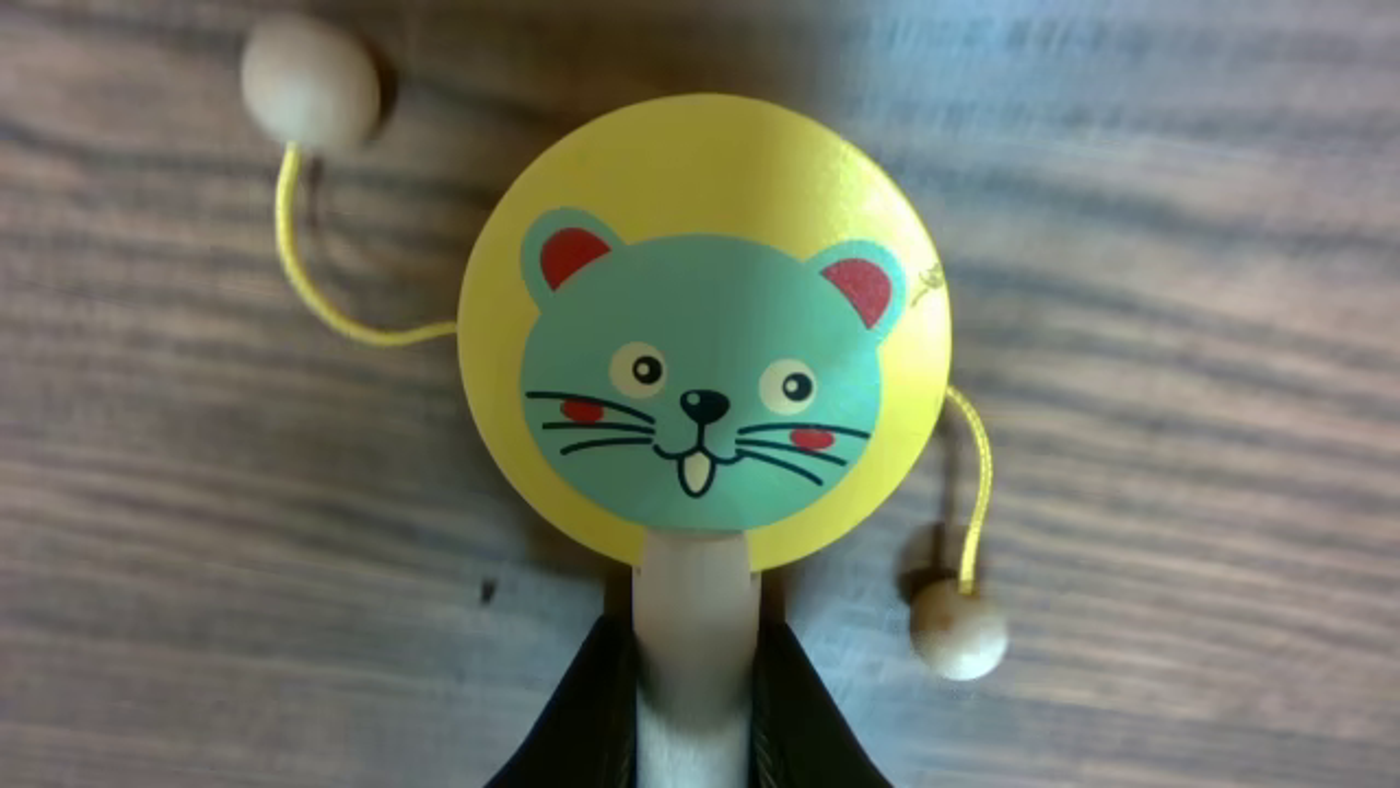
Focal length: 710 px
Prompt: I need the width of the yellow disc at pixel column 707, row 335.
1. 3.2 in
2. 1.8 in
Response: 2.

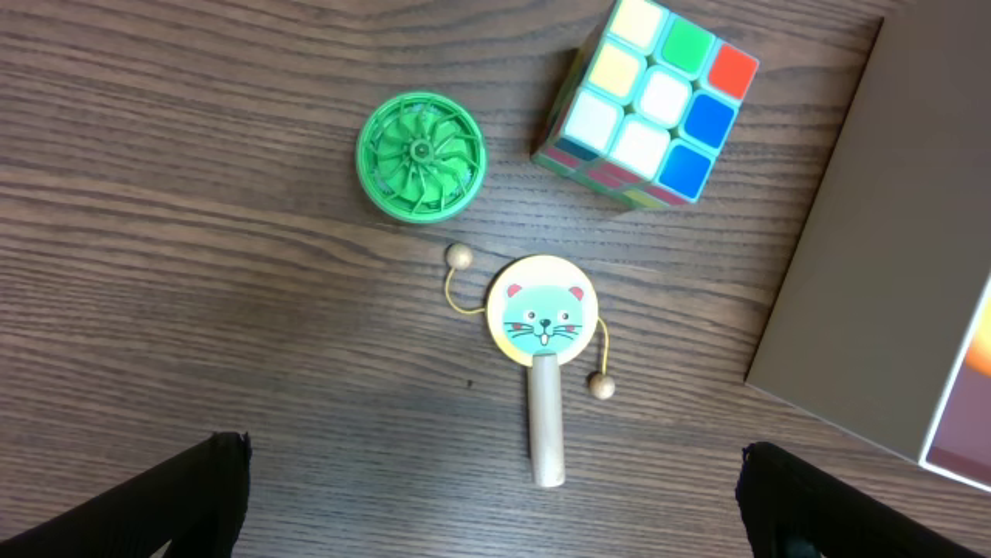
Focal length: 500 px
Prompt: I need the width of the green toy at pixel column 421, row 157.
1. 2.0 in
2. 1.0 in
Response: 1.

